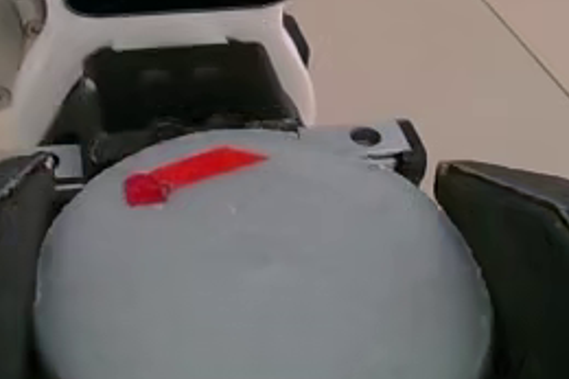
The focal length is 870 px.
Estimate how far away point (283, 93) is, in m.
0.166
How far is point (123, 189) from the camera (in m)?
0.098
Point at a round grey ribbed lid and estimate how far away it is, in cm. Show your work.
Location: (263, 345)
Edge pixels: (38, 337), (489, 337)
Apparent size = 489 − 38 = 451 px
Physical size ≈ 4.2 cm
Distance from the camera = focal length × physical size / apparent size = 870 × 4.2 / 451 = 8.1 cm
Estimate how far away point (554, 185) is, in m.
0.083
